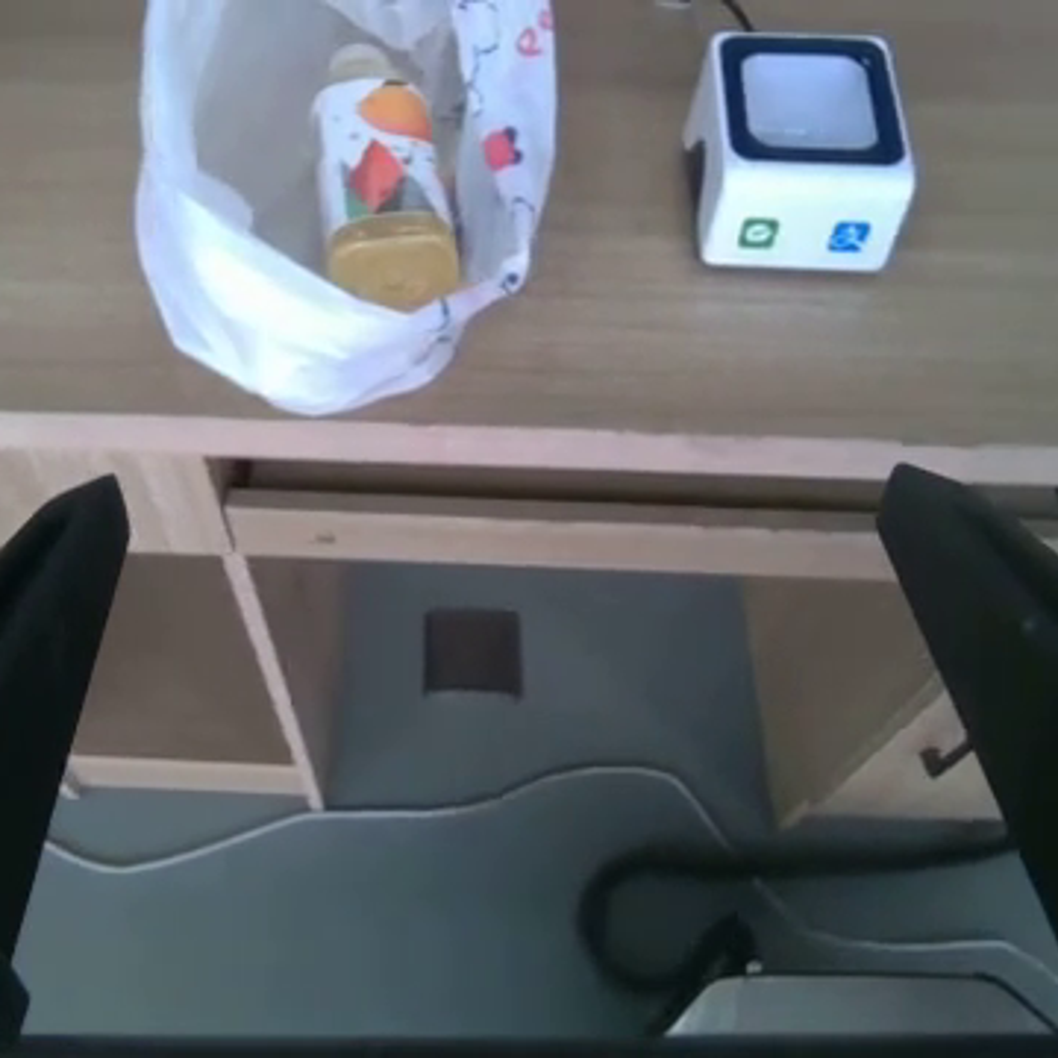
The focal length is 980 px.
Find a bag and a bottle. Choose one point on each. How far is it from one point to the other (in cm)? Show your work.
Bag: pixel (312, 348), depth ≈ 40.3 cm
Bottle: pixel (392, 254), depth ≈ 44.1 cm
Difference across the image ≈ 6.0 cm
Depth difference = 44.1 - 40.3 = 3.8 cm
Distance = √(difference across the image² + depth difference²) = √(6.0² + 3.8²) = 7.1 cm
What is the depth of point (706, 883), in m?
1.04
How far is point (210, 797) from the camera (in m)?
1.09
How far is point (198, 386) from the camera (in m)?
0.47
